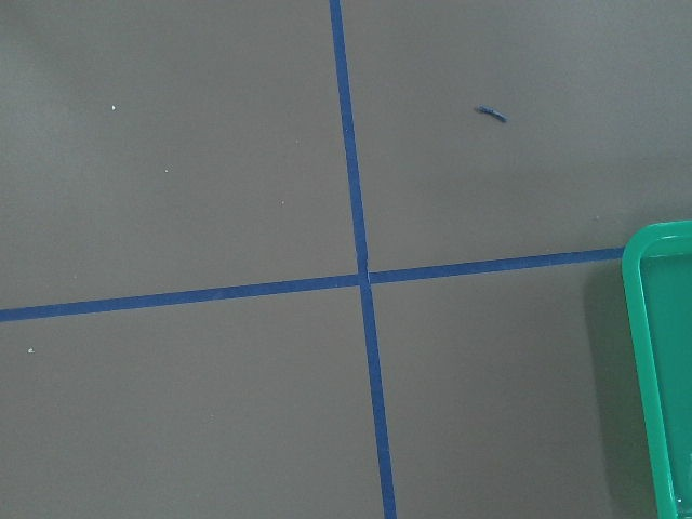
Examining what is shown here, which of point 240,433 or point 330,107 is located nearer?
point 240,433

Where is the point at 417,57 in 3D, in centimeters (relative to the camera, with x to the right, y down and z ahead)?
(6.6, -18.7, 46.0)

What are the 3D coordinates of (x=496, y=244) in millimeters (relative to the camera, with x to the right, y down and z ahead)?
(132, -15, 440)

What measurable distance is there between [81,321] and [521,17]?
0.480 m

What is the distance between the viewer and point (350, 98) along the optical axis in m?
0.455

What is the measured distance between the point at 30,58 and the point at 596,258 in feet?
1.772

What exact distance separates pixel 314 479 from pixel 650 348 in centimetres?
29.0

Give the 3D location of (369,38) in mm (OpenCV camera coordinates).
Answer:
(21, -206, 462)

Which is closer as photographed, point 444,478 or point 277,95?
point 444,478

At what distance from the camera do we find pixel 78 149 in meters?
0.447

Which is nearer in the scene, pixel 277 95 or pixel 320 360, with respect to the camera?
pixel 320 360

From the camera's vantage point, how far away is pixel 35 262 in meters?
0.434

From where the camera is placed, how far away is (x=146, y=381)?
0.423 m

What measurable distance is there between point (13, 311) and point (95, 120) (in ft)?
0.596

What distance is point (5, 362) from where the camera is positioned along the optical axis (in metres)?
0.424

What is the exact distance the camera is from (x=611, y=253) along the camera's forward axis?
44.0 centimetres

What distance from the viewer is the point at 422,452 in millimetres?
418

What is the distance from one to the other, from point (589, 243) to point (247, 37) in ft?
1.182

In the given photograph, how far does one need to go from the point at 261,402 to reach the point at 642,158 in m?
0.400

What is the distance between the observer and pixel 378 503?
413 millimetres

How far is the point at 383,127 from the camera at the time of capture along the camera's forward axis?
1.483 feet
